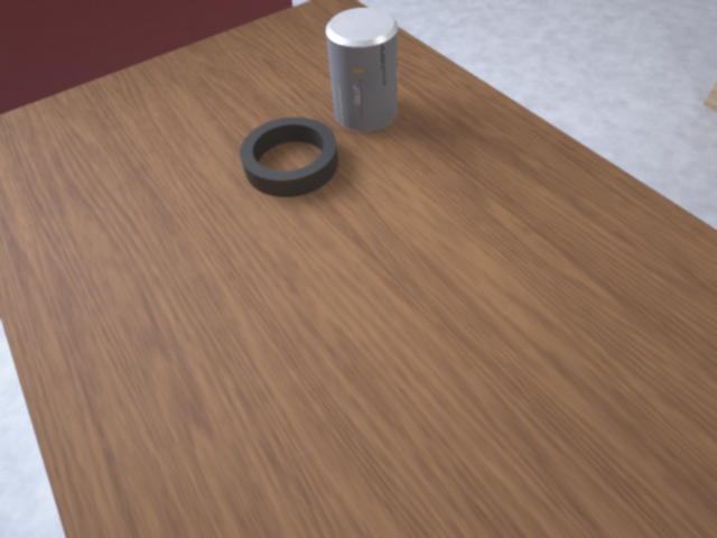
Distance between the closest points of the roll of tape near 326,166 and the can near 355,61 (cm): 2.8
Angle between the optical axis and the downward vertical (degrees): 37
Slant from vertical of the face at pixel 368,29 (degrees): 90
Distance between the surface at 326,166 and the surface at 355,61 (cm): 10.9
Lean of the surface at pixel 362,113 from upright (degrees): 0
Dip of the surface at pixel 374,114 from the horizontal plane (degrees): 90
